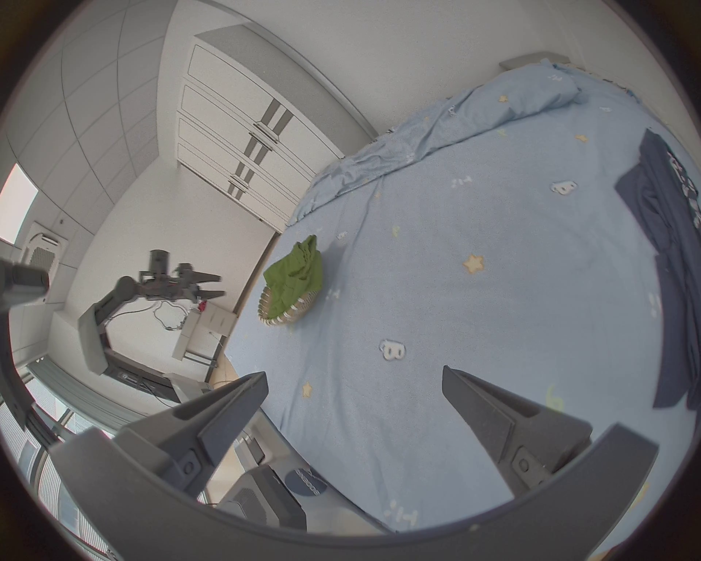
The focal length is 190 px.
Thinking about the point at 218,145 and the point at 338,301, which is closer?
the point at 338,301

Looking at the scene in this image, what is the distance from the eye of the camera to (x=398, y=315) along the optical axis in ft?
1.094

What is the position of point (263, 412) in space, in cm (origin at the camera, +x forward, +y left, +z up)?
(44.8, 24.5, -37.5)

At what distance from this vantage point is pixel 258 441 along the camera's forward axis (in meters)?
0.349

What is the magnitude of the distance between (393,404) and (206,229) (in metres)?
3.657

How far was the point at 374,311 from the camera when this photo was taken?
379 mm

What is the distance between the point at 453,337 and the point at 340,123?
64.98 inches

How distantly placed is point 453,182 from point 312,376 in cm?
57.2

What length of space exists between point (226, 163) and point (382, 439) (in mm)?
2364

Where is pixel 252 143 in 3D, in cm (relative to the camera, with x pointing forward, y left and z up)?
(127.7, 81.8, 116.7)

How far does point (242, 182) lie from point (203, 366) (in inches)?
120.25

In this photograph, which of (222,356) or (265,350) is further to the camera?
(222,356)

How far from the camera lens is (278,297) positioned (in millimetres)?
574

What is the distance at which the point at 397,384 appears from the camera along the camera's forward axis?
0.268 meters

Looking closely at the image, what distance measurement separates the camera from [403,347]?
0.295m

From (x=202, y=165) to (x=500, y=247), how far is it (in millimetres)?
2679

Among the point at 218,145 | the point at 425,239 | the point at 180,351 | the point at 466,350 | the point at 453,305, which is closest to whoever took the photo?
the point at 466,350

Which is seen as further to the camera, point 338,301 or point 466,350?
point 338,301

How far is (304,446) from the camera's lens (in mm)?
307

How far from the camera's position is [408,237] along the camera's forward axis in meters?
0.416

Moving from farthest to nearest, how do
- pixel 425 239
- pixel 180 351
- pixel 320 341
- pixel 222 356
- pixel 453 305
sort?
pixel 222 356 → pixel 180 351 → pixel 320 341 → pixel 425 239 → pixel 453 305

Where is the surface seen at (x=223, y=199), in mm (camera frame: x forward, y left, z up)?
(2851, 2246, 1468)

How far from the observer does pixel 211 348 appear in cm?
282.7
